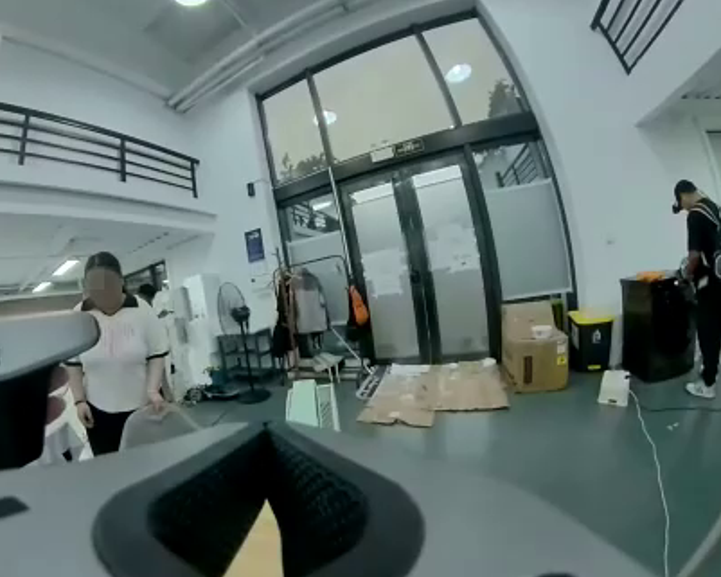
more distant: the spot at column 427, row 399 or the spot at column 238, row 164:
the spot at column 238, row 164
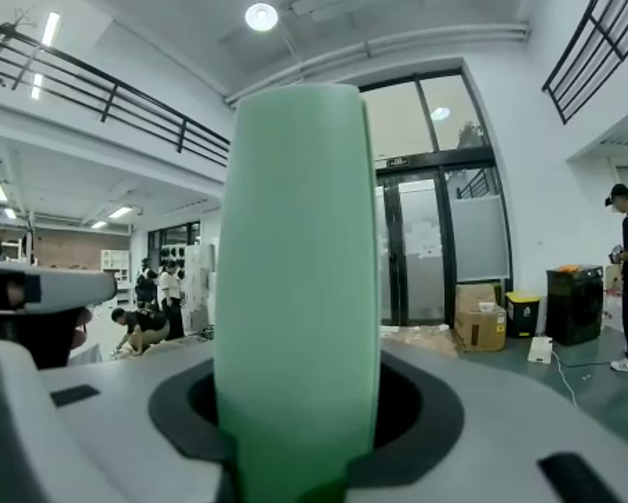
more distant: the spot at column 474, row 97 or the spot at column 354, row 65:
the spot at column 354, row 65
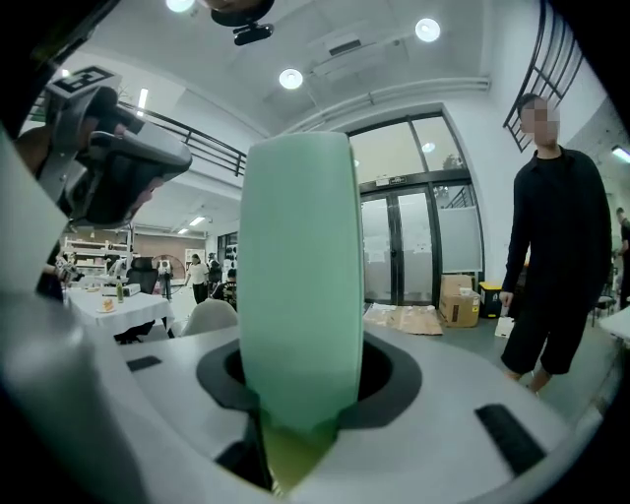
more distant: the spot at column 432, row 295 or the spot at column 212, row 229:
the spot at column 212, row 229
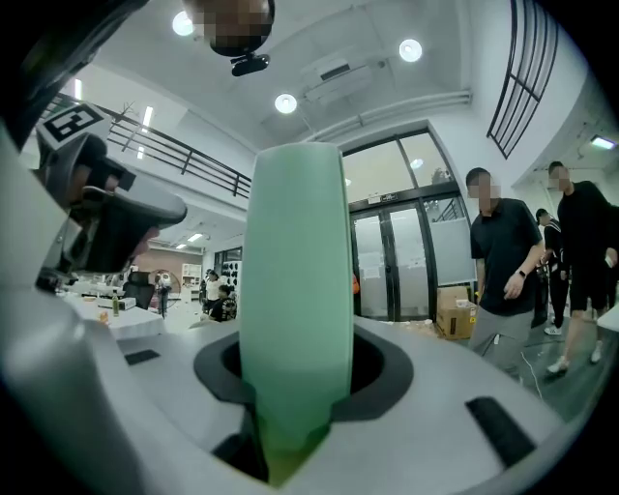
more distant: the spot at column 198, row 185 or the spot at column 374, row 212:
the spot at column 374, row 212
